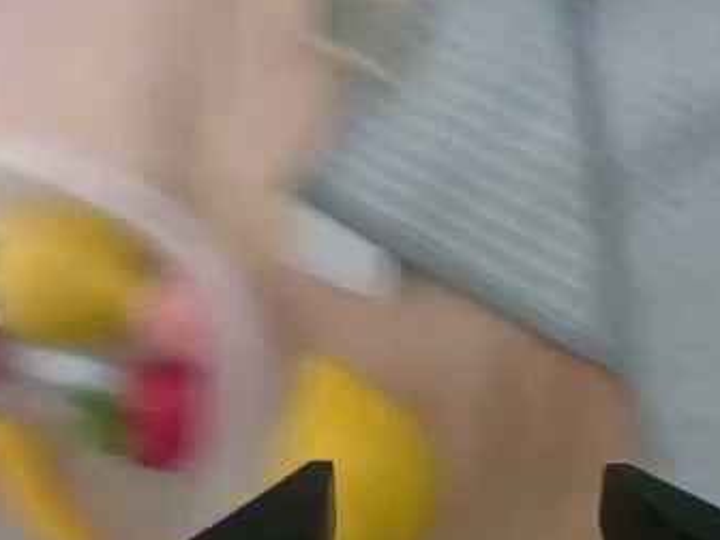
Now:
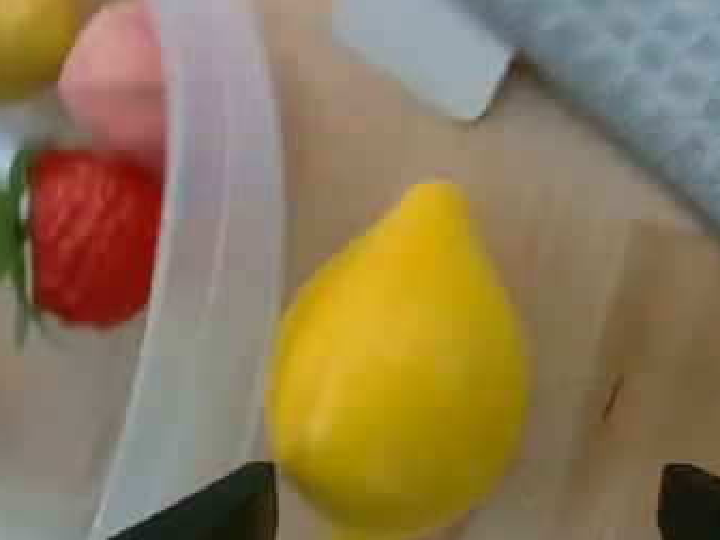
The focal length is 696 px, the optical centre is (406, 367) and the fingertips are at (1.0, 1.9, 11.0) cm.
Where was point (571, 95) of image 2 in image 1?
[437, 277]
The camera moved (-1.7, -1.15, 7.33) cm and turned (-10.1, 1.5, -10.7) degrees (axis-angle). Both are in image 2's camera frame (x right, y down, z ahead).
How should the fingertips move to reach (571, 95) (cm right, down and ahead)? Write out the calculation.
In image 1: (437, 277)
Lens distortion: small
With the camera's turn undone = (437, 277) rotated by (10.1, -1.5, 10.7) degrees = (448, 155)
Disparity in x = 448 - 571 = -123 px
Pixels from centre = 448 - 406 = 42 px
Depth = (focal length * move right - pixels from centre * move ahead) / disparity = (696 * (-1.7) - 42 * 7.33) / (-123) = (-1183.2 - 307.86) / (-123) = -1491.06 / (-123) = 12.1 cm
Right of the camera = (x - centre x) * depth / focal length = (571 - 406) * 12.1 / 696 = 2.9 cm
Down from the camera = (y - centre y) * depth / focal length = (95 - 367) * 12.1 / 696 = -4.7 cm
From the fingertips = (right, down, depth) - fingertips = (2.9, -4.7, 12.1) - (1.0, 1.9, 11.0) = (1.9, -6.6, 1.1) cm
Between the fingers? no
